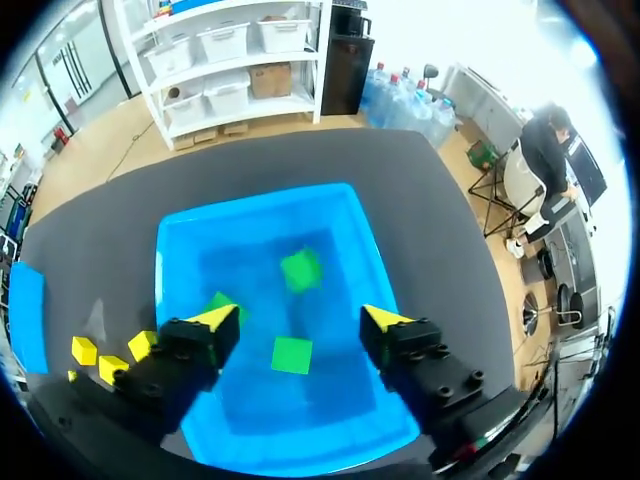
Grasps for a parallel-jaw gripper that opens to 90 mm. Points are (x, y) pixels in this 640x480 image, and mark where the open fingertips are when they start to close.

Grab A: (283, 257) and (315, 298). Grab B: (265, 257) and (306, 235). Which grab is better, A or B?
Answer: A

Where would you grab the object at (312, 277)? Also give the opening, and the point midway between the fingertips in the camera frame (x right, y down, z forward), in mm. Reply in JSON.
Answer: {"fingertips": [[281, 287], [320, 258]], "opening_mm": 47, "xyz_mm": [-6, 38, 200]}

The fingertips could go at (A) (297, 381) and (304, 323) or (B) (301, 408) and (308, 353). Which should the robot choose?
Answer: A

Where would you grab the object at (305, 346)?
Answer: [[264, 347], [321, 355]]

